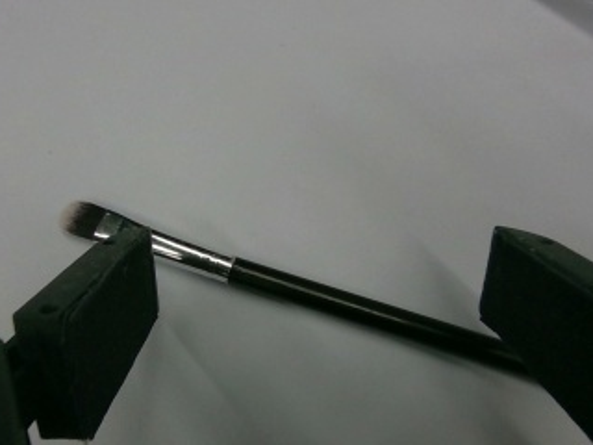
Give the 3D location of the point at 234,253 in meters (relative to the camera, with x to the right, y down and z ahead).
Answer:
(-0.018, 0.009, 0.113)

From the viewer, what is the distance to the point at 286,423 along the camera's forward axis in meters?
0.097

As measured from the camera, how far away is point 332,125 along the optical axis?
5.16 inches

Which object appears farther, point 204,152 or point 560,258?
point 204,152

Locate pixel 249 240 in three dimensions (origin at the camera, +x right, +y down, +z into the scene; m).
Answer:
(-0.014, 0.005, 0.115)

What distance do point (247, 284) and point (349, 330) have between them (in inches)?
1.17

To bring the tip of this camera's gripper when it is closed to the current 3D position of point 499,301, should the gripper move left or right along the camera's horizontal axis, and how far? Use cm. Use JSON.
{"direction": "right", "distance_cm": 3.7}

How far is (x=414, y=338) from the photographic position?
10.6 centimetres

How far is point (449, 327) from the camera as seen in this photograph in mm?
107

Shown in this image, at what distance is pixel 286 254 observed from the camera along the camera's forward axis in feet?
0.372

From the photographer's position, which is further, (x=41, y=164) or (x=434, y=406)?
(x=41, y=164)

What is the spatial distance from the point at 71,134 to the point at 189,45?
5.1 centimetres

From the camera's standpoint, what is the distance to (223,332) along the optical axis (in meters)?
0.105

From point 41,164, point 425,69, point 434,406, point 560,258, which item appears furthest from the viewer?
point 425,69

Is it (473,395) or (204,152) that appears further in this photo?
(204,152)

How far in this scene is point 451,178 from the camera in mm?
125

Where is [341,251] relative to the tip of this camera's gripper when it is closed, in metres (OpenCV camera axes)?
(0.008, 0.002, 0.002)

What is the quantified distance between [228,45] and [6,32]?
0.081 meters

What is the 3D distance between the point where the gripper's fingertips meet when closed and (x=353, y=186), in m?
0.024

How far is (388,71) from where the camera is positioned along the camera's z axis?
141 mm

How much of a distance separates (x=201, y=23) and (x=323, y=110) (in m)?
0.058

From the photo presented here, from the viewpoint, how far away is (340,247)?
0.115 m

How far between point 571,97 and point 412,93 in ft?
0.180

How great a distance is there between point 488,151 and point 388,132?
0.105 ft

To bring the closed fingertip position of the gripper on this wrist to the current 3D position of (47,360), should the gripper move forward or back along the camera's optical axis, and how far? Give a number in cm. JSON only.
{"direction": "back", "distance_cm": 5.6}

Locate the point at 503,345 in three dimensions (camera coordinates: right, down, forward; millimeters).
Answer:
(54, 32, 106)

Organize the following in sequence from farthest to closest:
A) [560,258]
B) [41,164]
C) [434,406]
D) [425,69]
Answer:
[425,69] > [41,164] > [434,406] > [560,258]
